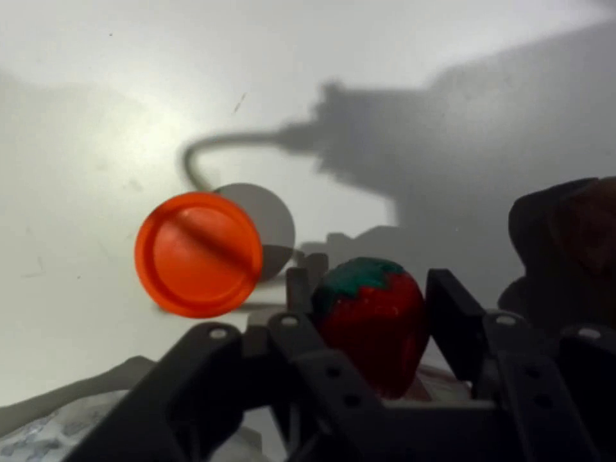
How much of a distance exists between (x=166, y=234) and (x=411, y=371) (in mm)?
107

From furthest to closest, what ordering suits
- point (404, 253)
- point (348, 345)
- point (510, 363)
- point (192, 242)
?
point (404, 253), point (192, 242), point (348, 345), point (510, 363)

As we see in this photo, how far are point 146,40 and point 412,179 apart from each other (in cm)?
14.5

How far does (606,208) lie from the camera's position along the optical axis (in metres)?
0.21

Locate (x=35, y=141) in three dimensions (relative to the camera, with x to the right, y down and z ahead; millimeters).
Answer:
(-133, -44, 225)

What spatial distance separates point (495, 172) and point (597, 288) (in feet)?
0.23

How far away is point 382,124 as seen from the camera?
0.23 metres

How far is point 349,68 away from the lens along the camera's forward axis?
227 millimetres

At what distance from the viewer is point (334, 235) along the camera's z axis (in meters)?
0.24

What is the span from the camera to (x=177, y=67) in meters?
0.22

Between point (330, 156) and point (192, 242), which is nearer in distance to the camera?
point (192, 242)

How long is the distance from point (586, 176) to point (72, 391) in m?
0.29

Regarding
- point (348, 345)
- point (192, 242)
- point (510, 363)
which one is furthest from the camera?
point (192, 242)

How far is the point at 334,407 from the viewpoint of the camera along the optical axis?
0.281ft

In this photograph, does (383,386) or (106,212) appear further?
(106,212)

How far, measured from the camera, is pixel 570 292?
0.26 meters

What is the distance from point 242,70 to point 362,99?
5.9 cm

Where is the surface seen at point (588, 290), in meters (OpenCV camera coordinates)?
(0.143, 0.031, 0.248)

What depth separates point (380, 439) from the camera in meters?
0.08

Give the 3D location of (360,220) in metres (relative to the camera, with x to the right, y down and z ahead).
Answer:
(0.027, -0.005, 0.242)

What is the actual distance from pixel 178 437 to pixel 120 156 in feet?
0.57

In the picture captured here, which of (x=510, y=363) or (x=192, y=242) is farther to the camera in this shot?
(x=192, y=242)

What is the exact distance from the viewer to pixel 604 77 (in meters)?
0.23
